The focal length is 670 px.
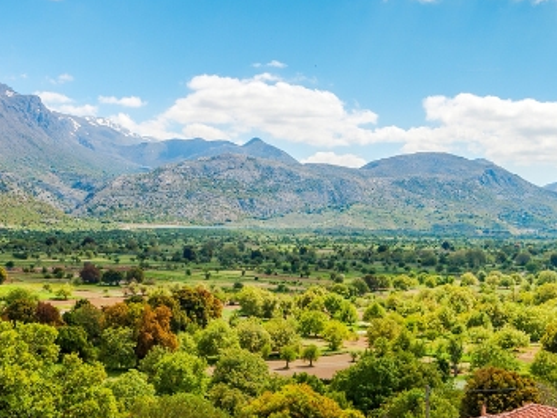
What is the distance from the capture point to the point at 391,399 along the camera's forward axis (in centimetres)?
5543

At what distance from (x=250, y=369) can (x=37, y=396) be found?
1609 inches

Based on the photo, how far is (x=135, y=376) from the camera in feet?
171

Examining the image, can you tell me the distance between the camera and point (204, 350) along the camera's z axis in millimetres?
77588

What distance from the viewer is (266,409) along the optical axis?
154 ft

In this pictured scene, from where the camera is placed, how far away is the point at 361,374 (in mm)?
61365

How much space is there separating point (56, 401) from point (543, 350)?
65.8 meters

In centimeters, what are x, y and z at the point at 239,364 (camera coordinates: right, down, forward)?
(-382, 1374, 5973)

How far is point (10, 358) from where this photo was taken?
19.0 m

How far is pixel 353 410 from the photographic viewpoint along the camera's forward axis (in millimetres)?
51831

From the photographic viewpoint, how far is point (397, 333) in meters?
79.3

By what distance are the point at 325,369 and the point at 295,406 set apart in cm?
3000

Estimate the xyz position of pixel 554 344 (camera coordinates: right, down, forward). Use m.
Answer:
(30.17, 15.13, 81.11)

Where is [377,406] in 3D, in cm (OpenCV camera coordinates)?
(793, 1681, 5975)

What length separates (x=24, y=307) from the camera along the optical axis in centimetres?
7443
